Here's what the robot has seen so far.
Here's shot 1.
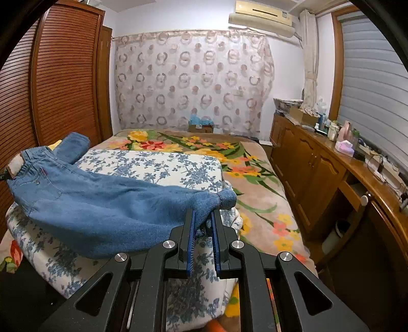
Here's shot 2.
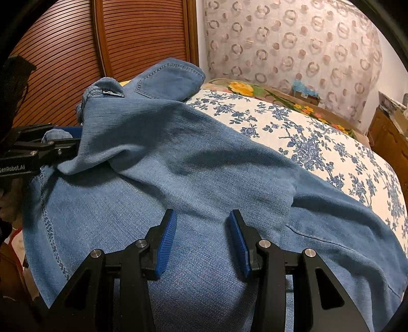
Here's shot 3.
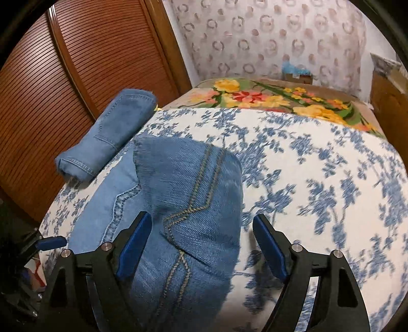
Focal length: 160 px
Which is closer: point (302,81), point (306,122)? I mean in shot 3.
point (306,122)
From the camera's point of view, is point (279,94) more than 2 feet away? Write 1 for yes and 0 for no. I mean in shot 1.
1
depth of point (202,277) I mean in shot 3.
0.3 feet
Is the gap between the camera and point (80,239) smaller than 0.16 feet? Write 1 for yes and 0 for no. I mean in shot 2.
0
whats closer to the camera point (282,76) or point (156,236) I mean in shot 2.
point (156,236)
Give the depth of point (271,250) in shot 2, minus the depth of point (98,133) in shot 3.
-0.7 feet
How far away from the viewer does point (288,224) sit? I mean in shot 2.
0.4 feet
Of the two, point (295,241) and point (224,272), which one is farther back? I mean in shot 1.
point (295,241)
